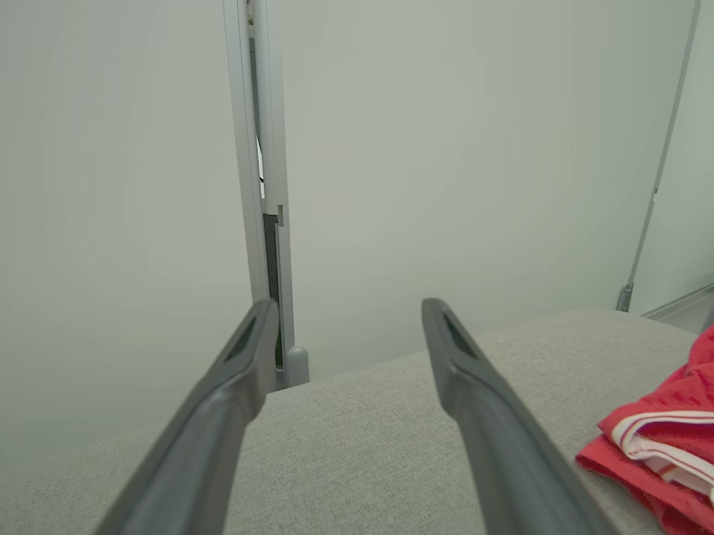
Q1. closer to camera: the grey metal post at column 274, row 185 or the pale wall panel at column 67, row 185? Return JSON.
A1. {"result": "pale wall panel"}

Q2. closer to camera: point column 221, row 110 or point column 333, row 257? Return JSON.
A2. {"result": "point column 221, row 110"}

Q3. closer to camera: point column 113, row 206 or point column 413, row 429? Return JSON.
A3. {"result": "point column 413, row 429"}

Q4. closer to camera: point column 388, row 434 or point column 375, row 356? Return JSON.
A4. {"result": "point column 388, row 434"}

